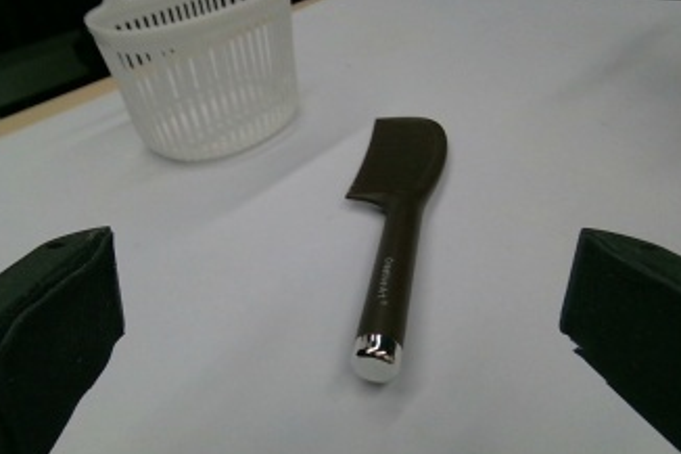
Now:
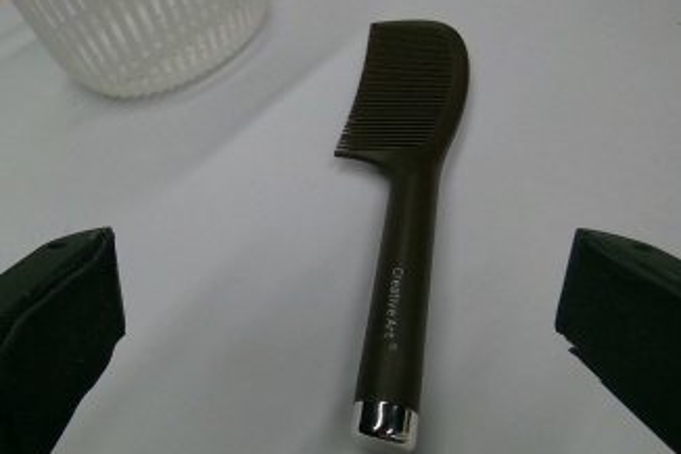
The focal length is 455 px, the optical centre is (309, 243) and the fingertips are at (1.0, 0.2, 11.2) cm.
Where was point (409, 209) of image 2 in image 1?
[398, 224]
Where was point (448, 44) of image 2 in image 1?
[431, 130]
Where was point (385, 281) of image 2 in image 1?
[379, 267]
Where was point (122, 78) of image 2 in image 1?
[190, 145]
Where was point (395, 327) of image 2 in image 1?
[386, 292]
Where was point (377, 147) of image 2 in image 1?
[376, 191]
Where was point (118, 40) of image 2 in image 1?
[192, 120]
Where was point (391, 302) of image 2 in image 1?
[383, 277]
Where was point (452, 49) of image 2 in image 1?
[434, 133]
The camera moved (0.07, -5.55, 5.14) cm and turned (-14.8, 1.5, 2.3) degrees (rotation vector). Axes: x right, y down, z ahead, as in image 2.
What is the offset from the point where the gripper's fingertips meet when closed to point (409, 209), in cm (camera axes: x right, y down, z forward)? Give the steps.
In image 1: (398, 224)
Lens distortion: small
Without the rotation = (398, 224) rotated by (14.8, -1.5, -2.3) degrees = (386, 99)
Disparity in y = 99 − 209 = -110 px
Pixels from centre = 99 − 243 = -144 px
Depth = (focal length × move down − pixels from centre × move ahead) / disparity = (455 × (-5.55) − (-144) × 5.14) / (-110) = (-2525.25 − (-740.16)) / (-110) = -1785.09 / (-110) = 16.2 cm
Right of the camera = (x − centre x) × depth / focal length = (409 − 309) × 16.2 / 455 = 3.6 cm
Down from the camera = (y − centre y) × depth / focal length = (209 − 243) × 16.2 / 455 = -1.2 cm
Offset = (right, down, depth) − fingertips = (3.6, -1.2, 16.2) − (1.0, 0.2, 11.2) = (2.6, -1.4, 5.0) cm
If I closed now, would that point be between the fingertips? no
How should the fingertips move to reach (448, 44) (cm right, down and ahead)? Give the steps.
In image 1: (431, 130)
Lens distortion: small
Without the rotation = (431, 130) rotated by (14.8, -1.5, -2.3) degrees = (423, -11)
Disparity in y = -11 − 44 = -55 px
Pixels from centre = -11 − 243 = -254 px
Depth = (focal length × move down − pixels from centre × move ahead) / disparity = (455 × (-5.55) − (-254) × 5.14) / (-55) = (-2525.25 − (-1305.56)) / (-55) = -1219.69 / (-55) = 22.2 cm
Right of the camera = (x − centre x) × depth / focal length = (448 − 309) × 22.2 / 455 = 6.8 cm
Down from the camera = (y − centre y) × depth / focal length = (44 − 243) × 22.2 / 455 = -9.7 cm
Offset = (right, down, depth) − fingertips = (6.8, -9.7, 22.2) − (1.0, 0.2, 11.2) = (5.8, -9.9, 11.0) cm
If I closed now, would that point be between the fingertips? no
